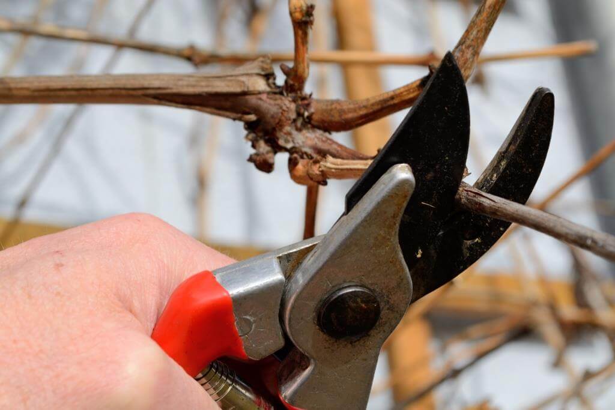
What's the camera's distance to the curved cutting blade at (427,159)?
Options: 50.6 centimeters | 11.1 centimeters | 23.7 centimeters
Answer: 23.7 centimeters
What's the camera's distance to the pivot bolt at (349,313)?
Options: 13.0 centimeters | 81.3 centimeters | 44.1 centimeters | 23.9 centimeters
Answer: 23.9 centimeters
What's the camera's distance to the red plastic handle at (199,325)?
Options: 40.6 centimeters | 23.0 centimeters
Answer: 23.0 centimeters
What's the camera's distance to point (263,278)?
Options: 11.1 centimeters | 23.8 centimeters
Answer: 23.8 centimeters
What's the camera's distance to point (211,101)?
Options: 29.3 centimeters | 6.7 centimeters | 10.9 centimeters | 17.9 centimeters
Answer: 29.3 centimeters
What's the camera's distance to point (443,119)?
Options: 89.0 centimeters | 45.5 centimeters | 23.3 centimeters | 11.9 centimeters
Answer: 23.3 centimeters
